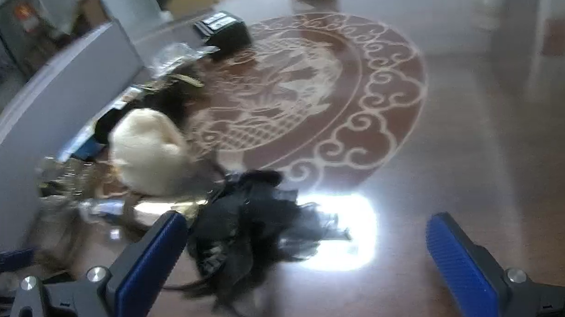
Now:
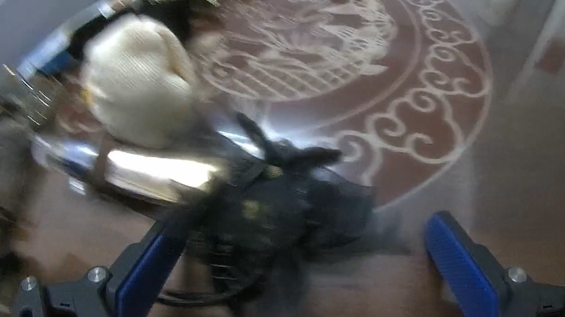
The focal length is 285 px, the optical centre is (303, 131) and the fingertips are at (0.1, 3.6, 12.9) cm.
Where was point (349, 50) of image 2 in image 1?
[301, 99]
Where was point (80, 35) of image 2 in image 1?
[104, 127]
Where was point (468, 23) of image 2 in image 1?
[409, 42]
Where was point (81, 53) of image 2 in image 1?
[106, 140]
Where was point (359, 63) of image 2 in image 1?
[308, 106]
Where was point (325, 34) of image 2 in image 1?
[283, 90]
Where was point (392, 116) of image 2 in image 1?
[334, 140]
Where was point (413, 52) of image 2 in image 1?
[354, 84]
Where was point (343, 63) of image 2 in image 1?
[296, 110]
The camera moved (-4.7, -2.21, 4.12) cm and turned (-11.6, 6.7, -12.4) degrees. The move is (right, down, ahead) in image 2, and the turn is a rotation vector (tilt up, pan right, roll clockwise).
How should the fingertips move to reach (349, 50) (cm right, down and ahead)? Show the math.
In image 1: (301, 99)
Lens distortion: small
With the camera's turn undone = (301, 99) rotated by (11.6, -6.7, 12.4) degrees = (281, 35)
Shift in x = 281 - 349 = -68 px
Pixels from centre = 281 - 303 = -22 px
Depth = (focal length × move right - pixels from centre × move ahead) / shift = (285 × (-4.7) - (-22) × 4.12) / (-68) = (-1339.5 - (-90.64)) / (-68) = -1248.86 / (-68) = 18.4 cm
Right of the camera ≈ 3.1 cm
Down from the camera ≈ -5.4 cm
Offset = (right, down, depth) - fingertips = (3.1, -5.4, 18.4) - (0.1, 3.6, 12.9) = (3.0, -9.0, 5.5) cm
Would the fingertips close on that exact spot? no
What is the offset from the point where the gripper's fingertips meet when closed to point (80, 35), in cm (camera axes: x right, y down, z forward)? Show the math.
In image 1: (104, 127)
Lens distortion: too large to triangulate
Estimated depth ≈ 15.2 cm
Right of the camera ≈ -16.4 cm
Down from the camera ≈ -7.1 cm
Offset = (right, down, depth) - fingertips = (-16.4, -7.1, 15.2) - (0.1, 3.6, 12.9) = (-16.5, -10.7, 2.3) cm
Would the fingertips close on that exact spot? no
